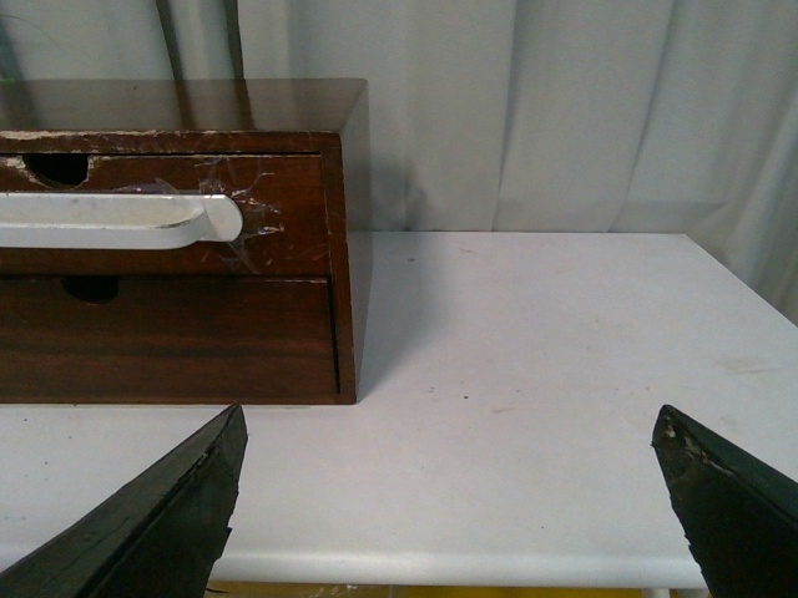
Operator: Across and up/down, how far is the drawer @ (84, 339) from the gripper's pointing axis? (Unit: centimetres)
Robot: Left: 23.5 cm, then down: 12.8 cm
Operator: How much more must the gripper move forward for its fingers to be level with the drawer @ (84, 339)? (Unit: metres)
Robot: 0.217 m
